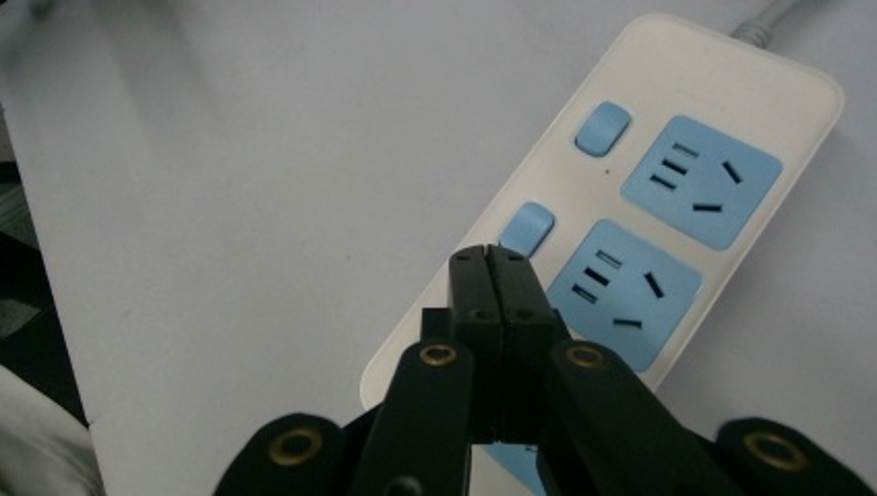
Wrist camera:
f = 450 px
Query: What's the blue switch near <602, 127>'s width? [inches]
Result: 0.4 in
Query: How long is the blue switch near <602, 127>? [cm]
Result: 1.8 cm
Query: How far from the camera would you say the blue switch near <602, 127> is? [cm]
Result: 14.3 cm
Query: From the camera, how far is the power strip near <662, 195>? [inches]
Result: 5.3 in
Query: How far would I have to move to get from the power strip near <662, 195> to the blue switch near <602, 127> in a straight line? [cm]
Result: 2.9 cm
